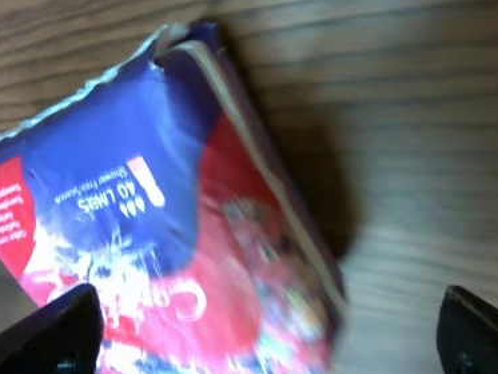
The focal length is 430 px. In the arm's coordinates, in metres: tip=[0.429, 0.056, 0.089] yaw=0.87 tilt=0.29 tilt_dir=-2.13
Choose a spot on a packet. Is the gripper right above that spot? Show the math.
Packet: at (130, 197)
Spot straight below the gripper: (331, 143)
Gap right in the image ≈ -0.055 m
Gap up in the image ≈ -0.002 m
Image right, in the arm's axes = (cos(yaw), sin(yaw)) = (cos(0.87), sin(0.87)) = (0.645, 0.764)
Image up, in the arm's axes = (-sin(yaw), cos(yaw)) = (-0.764, 0.645)
Move = gap right × image right + gap up × image up = -0.055 × (0.645, 0.764) + (-0.002) × (-0.764, 0.645) = (-0.034, -0.043) m
Target = tip + move = (0.429, 0.056) + (-0.034, -0.043) = (0.395, 0.013) m
Distance to move = √((-0.034)² + (-0.043)²) = 0.055 m
Lined up (within 0.02 m)? 0.055 ≥ 0.02, so no
